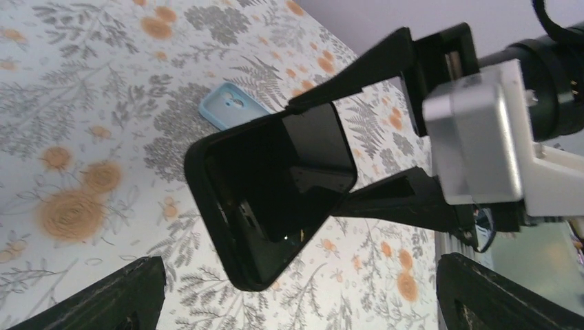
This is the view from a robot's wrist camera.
1. Suppose another picture is butted against this photo's right edge. Is the patterned table cover seen at (114, 63) nearer that shared border than the opposite edge?
no
2. If I push the patterned table cover seen at (114, 63) from its left side, will it move away from the centre or toward the centre of the photo?
toward the centre
